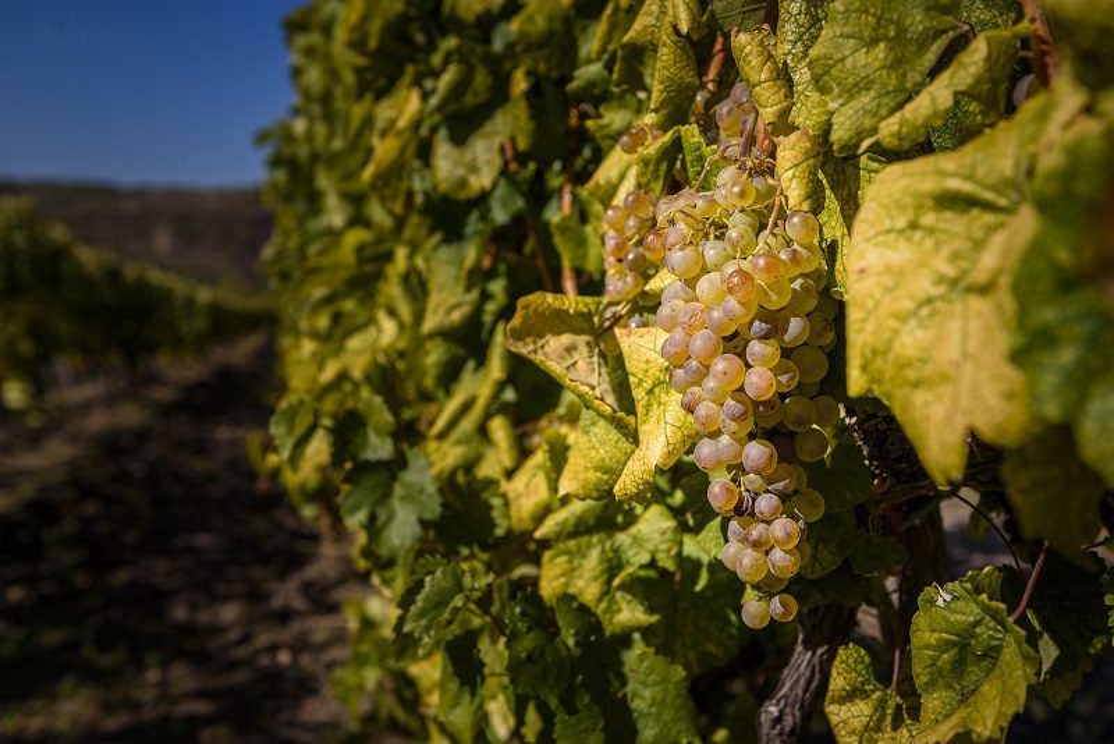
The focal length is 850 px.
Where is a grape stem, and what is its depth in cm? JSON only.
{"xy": [1031, 583], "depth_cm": 38.3}
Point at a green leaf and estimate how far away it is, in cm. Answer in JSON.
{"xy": [944, 291], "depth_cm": 25.3}
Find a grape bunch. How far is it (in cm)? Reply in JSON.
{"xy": [745, 357], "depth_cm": 34.3}
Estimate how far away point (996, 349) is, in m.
0.235
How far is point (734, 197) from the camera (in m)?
0.343
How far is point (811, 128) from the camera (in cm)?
33.5
